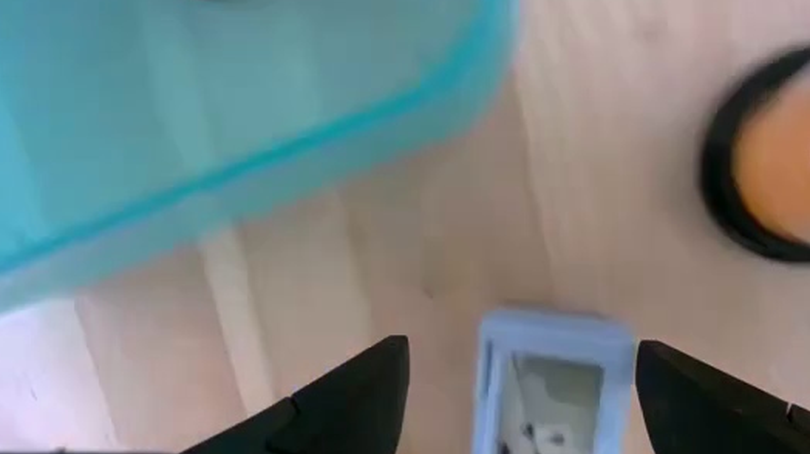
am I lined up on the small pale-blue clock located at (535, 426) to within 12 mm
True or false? False
